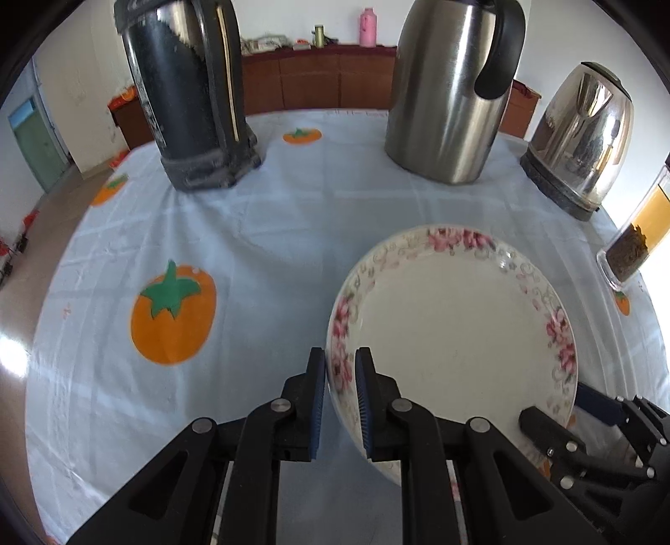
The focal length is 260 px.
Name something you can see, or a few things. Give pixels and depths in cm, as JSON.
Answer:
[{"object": "plate", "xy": [452, 336], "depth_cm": 15.5}]

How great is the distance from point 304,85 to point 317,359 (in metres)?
1.950

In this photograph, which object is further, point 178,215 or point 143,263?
point 178,215

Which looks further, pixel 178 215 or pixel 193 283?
pixel 178 215

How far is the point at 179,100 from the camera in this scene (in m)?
0.155

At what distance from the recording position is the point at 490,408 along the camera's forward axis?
0.425 ft

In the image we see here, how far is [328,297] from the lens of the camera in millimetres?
183

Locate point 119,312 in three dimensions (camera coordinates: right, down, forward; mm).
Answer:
(-201, 22, 174)

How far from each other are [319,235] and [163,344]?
0.512 ft

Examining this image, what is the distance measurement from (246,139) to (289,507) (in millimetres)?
320

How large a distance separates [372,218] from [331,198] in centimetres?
4.7

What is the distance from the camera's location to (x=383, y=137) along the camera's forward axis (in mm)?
305

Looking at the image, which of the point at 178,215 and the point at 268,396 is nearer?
the point at 268,396

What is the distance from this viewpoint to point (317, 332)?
0.558 ft

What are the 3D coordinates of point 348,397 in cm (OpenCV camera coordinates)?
(0.5, 5.2, 11.7)

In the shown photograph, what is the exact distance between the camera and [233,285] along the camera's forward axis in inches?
7.43

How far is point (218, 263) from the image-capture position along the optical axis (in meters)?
0.200

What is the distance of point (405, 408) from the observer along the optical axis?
0.248 ft
